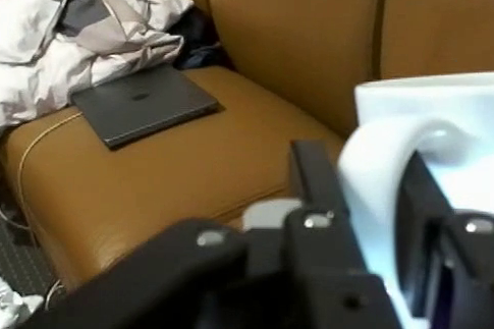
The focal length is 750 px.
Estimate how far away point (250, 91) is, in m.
1.489
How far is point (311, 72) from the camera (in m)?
1.342
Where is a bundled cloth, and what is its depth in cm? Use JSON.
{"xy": [37, 33], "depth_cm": 161.7}
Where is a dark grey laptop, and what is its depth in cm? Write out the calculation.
Position in the image: (145, 101)
Edge pixels: (90, 123), (195, 84)
Apparent size = sqrt((195 - 90)^2 + (123 - 84)^2) = 112 px
Real size: about 22.0 cm
Distance from the camera = focal length * real size / apparent size = 750 * 22.0 / 112 = 147.3 cm
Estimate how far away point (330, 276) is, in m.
0.104
